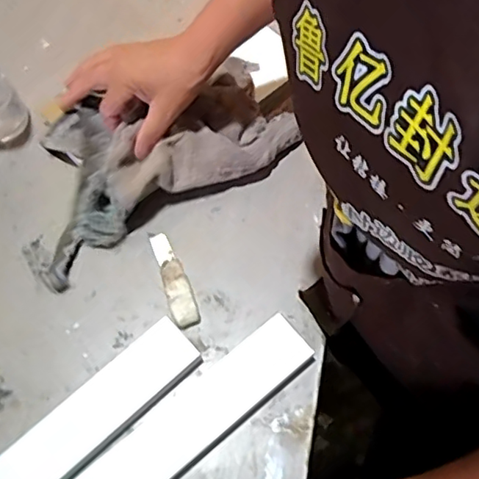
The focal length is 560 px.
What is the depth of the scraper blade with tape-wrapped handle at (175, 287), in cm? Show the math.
Opposite edges: (161, 233), (188, 328)
Real span ≈ 9.6 cm
Span in the image = sqrt((188 - 161)^2 + (328 - 233)^2) = 99 px
Distance = focal length * real span / span in the image = 560 * 9.6 / 99 = 54.3 cm
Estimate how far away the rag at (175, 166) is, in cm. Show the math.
Opposite edges: (43, 277), (296, 122)
Real span ≈ 30.6 cm
Span in the image = sqrt((296 - 43)^2 + (277 - 122)^2) = 297 px
Distance = focal length * real span / span in the image = 560 * 30.6 / 297 = 57.7 cm
